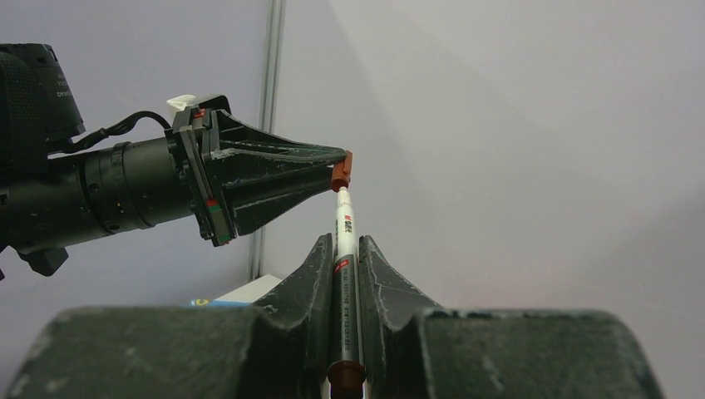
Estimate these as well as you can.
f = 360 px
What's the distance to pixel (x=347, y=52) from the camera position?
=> About 0.819 m.
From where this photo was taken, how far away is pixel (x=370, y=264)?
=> About 0.107 m.
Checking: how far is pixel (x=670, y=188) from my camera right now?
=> About 0.590 m.
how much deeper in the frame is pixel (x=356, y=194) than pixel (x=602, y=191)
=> About 0.233 m.
